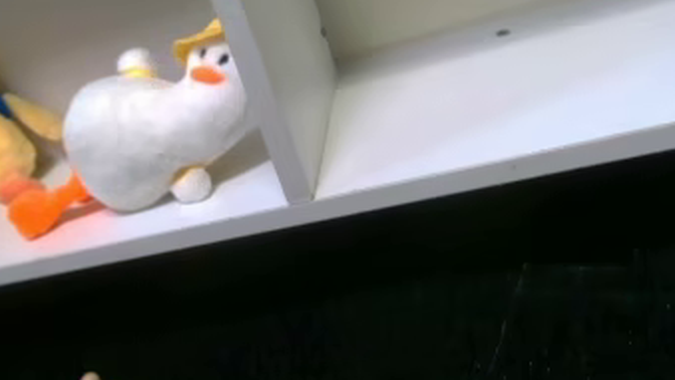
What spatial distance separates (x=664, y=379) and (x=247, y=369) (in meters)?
0.199

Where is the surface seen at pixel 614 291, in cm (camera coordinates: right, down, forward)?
(13.4, 5.0, 34.2)

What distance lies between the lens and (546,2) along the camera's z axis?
47.1cm

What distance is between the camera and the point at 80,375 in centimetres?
39.6

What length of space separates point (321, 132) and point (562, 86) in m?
0.125

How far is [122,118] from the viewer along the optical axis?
33.4 centimetres

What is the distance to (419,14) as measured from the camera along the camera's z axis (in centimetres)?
48.5

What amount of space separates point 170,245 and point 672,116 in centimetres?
23.9

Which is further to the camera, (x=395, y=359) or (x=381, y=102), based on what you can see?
(x=381, y=102)

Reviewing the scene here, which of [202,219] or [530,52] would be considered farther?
[530,52]

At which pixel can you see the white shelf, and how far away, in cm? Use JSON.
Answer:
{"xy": [564, 72], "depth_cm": 36.4}

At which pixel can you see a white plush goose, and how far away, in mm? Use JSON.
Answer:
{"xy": [146, 134], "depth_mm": 334}

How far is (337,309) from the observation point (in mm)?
387

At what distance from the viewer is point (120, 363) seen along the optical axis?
39.5 centimetres

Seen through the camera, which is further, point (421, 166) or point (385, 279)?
point (385, 279)

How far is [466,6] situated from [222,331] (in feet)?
0.931

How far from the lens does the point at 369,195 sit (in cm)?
31.5

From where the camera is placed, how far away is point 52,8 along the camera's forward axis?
453mm

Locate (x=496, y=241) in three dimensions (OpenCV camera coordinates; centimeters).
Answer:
(9.1, 3.1, 40.0)
